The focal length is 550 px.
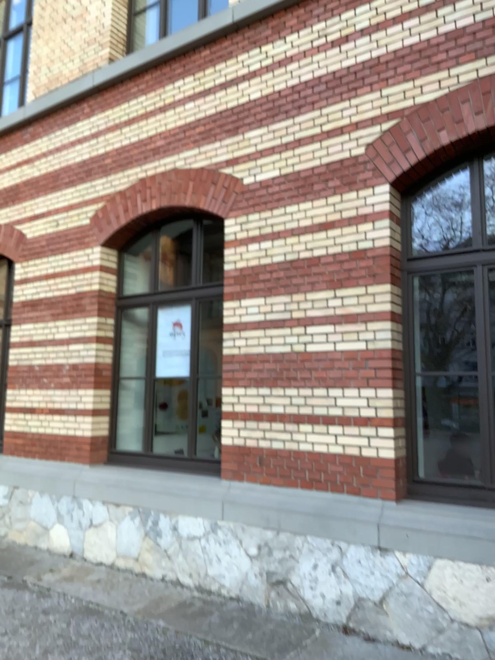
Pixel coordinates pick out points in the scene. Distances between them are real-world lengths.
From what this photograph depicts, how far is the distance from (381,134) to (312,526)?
304cm

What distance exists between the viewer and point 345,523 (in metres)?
3.99

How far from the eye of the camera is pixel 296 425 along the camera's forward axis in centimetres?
442

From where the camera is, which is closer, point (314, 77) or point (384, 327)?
point (384, 327)

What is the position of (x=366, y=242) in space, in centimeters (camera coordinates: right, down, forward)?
(92, -62, 423)

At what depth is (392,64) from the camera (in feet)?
14.1

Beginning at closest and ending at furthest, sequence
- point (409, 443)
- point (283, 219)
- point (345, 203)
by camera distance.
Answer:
1. point (409, 443)
2. point (345, 203)
3. point (283, 219)

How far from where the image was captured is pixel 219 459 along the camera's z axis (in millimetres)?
4832

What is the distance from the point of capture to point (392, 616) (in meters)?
3.71

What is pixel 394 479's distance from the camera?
13.0 ft

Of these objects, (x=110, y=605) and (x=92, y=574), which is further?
(x=92, y=574)

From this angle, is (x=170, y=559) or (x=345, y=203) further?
(x=170, y=559)

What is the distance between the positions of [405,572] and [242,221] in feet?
10.1

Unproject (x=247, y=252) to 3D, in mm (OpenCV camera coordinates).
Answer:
(9, -623, 4891)

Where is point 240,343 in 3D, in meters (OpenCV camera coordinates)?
(-0.06, 0.18, 4.82)

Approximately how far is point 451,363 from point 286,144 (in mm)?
2289

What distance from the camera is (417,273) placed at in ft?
15.4

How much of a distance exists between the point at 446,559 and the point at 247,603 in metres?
1.49

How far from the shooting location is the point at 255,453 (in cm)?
460

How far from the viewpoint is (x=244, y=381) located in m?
4.74

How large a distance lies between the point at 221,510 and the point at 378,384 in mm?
1702

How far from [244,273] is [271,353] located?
30.3 inches

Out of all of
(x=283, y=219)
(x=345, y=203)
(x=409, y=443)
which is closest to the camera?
(x=409, y=443)
